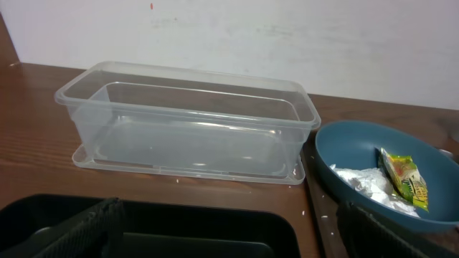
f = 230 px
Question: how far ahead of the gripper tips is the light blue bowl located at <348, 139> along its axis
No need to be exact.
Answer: 29 centimeters.

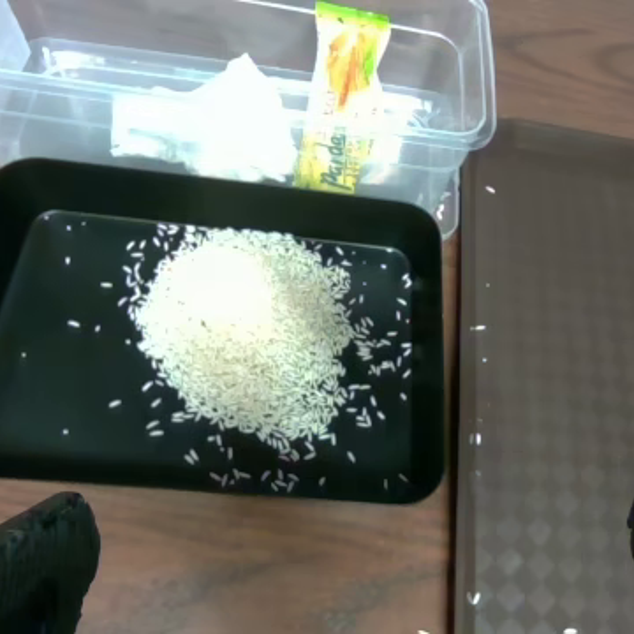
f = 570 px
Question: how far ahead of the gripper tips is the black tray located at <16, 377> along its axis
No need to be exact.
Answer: 20 centimeters.

